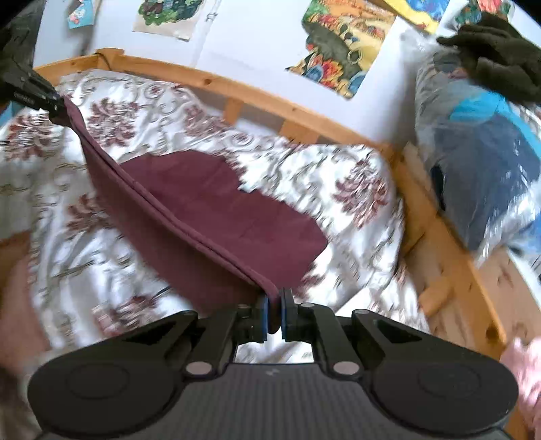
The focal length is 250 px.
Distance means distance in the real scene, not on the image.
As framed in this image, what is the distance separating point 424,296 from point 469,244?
16.7 cm

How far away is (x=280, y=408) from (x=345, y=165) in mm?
657

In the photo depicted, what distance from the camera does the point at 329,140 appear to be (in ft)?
2.449

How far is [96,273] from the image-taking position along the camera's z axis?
0.986 feet

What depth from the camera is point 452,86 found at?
39.2 centimetres

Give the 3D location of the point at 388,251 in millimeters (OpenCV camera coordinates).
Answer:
(260, 36, 527)

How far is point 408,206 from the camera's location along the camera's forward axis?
588 mm

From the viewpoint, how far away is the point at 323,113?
0.753 metres

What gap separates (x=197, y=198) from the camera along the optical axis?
0.499 m

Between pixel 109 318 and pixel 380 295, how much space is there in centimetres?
45.4

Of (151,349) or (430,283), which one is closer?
(151,349)

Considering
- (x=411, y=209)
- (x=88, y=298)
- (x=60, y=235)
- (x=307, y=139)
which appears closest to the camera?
(x=88, y=298)

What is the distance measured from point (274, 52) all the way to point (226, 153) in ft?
1.280

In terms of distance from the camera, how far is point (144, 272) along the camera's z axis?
1.157 feet

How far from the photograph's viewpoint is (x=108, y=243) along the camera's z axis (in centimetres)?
35.6

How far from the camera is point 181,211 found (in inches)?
18.24

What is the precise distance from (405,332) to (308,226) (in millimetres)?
445

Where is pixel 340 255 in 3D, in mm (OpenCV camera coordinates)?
(138, 40, 501)

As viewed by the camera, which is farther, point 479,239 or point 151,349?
point 479,239

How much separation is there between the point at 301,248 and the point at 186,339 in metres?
0.412

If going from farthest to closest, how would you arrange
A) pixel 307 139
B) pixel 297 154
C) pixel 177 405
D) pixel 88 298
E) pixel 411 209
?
pixel 307 139, pixel 297 154, pixel 411 209, pixel 88 298, pixel 177 405

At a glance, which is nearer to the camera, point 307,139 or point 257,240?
point 257,240

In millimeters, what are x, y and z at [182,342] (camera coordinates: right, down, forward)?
(-28, 33, 69)
